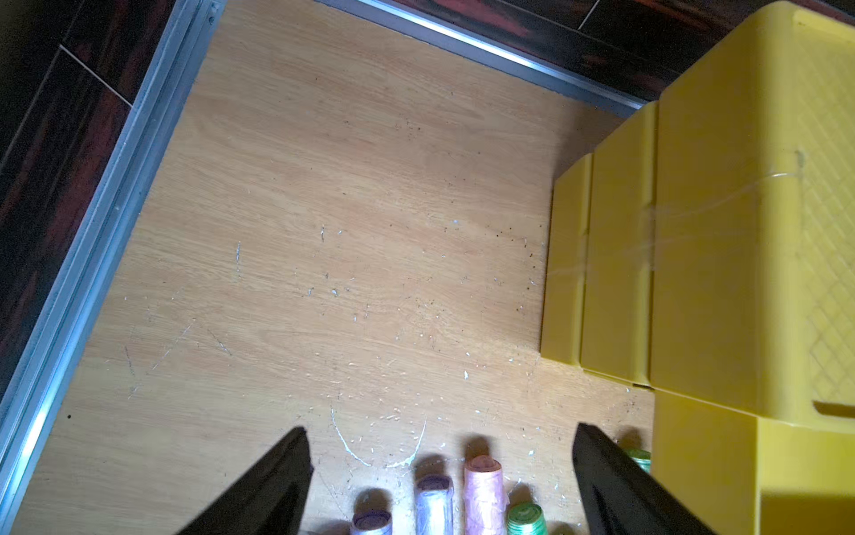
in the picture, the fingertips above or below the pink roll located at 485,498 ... Above
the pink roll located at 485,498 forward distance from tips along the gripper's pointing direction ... 4 inches
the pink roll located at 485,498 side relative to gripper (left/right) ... Right
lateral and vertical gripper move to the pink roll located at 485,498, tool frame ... Right 2 inches; down 9 inches
